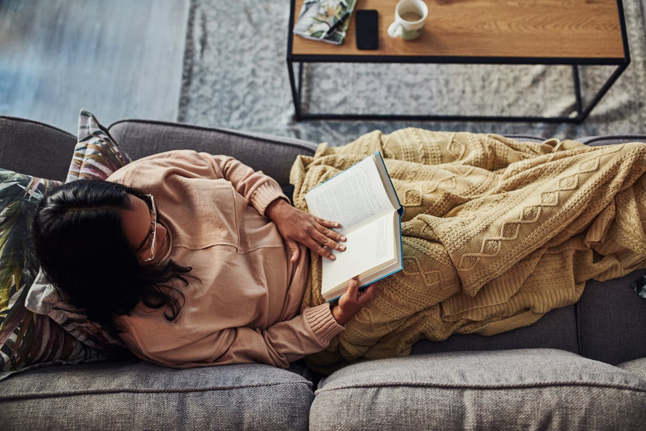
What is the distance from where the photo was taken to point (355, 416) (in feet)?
3.04

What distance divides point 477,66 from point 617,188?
118 cm

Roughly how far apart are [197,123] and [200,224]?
3.28 feet

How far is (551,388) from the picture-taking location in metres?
0.92

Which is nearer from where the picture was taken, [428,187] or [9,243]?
[9,243]

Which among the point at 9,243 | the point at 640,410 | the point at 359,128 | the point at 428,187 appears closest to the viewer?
the point at 640,410

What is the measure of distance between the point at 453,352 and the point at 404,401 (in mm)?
327

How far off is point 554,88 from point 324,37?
1.13 m

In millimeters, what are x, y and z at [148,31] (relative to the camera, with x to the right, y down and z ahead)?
(-866, -910, 2264)

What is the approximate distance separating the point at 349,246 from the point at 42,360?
76 cm

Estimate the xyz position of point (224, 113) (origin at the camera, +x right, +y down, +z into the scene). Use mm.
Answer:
(-443, -459, 2062)

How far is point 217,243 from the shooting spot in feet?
3.84

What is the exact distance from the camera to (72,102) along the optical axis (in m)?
2.14

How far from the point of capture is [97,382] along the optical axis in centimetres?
99

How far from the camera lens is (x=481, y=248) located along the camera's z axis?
44.9 inches

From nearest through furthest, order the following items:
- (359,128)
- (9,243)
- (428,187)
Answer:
(9,243) < (428,187) < (359,128)

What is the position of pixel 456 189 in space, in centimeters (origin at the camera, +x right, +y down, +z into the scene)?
(38, -7, 130)

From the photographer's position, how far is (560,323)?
127 cm

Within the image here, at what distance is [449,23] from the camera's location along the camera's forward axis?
5.40 feet

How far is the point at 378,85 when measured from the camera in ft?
6.90

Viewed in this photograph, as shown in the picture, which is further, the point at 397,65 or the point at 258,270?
the point at 397,65

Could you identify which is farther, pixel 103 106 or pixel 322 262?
pixel 103 106

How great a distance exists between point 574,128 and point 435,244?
1217 mm
